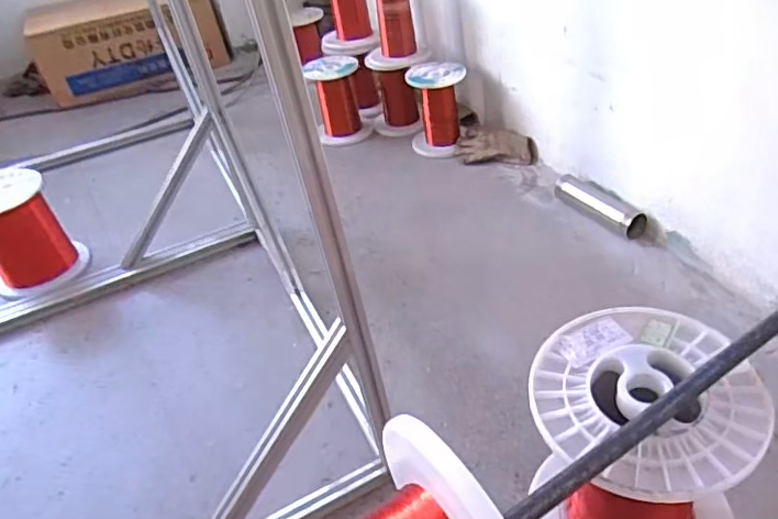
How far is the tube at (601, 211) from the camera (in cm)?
149.1
